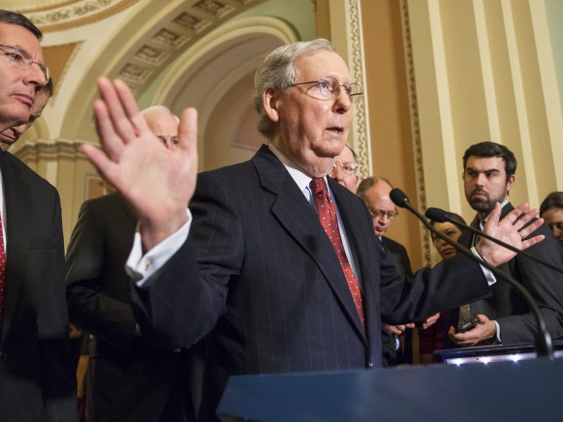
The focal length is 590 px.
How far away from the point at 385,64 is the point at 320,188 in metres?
3.30

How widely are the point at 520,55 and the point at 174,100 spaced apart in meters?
6.21

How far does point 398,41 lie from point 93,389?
3.62 metres

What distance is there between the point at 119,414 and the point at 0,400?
69cm

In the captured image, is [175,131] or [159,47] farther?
[159,47]

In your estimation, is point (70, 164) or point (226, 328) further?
point (70, 164)

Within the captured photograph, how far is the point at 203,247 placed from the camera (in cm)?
125

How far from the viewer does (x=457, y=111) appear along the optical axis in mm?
4142

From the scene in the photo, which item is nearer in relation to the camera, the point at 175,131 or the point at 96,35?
the point at 175,131

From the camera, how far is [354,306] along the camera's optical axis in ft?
4.43

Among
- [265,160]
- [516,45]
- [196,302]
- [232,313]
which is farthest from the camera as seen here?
[516,45]

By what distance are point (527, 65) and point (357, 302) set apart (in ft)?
10.1

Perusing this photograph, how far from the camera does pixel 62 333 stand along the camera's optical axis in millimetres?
1442

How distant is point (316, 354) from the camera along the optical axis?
4.14 ft

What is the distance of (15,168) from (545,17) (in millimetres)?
3499

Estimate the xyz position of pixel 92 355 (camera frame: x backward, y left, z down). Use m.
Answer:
(-2.01, 0.65, 0.50)

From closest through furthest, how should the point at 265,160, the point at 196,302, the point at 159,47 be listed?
the point at 196,302
the point at 265,160
the point at 159,47

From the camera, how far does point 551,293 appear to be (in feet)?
7.43

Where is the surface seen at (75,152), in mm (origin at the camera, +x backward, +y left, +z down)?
(-9477, 3383, -961)

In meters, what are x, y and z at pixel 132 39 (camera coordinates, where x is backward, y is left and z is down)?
(-8.75, 2.25, -2.59)

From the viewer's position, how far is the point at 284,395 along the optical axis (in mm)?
649

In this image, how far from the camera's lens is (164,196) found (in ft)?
3.09

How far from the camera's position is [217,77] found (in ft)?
29.9
